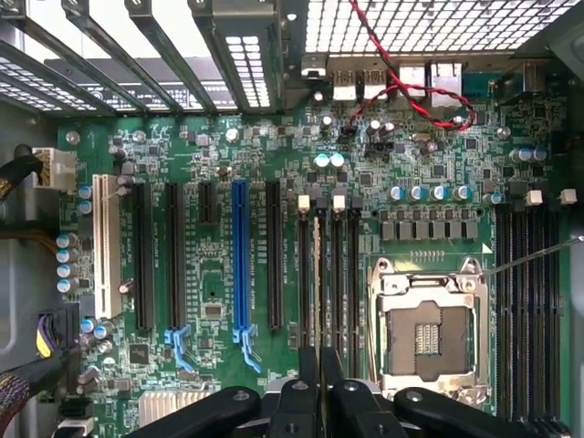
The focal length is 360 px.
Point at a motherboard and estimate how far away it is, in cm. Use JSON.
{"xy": [230, 242], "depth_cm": 22.7}
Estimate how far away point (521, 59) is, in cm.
19.7
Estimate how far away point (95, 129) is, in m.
0.225
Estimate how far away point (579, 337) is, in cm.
22.1
